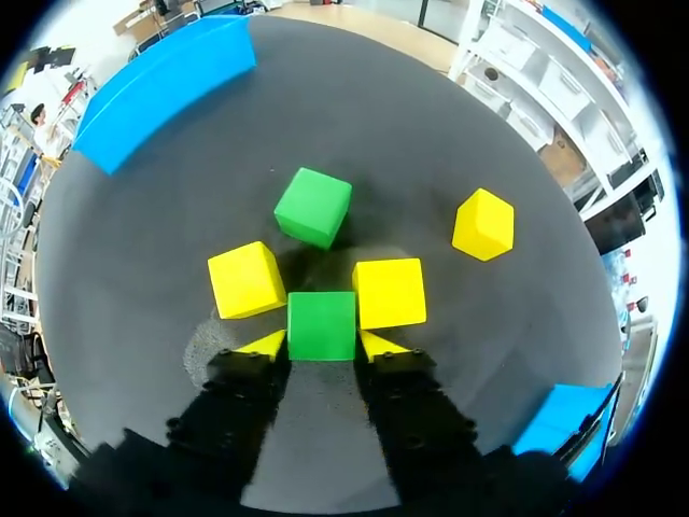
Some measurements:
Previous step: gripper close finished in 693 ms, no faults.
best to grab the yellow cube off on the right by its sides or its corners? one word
Sides
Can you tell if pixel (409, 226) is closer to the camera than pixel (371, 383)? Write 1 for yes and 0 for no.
0
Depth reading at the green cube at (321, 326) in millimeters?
91
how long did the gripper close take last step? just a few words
693 ms
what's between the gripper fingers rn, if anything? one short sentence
A green cube is between the fingertips.
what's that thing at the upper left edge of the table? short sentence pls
It looks like a blue bin or tray.
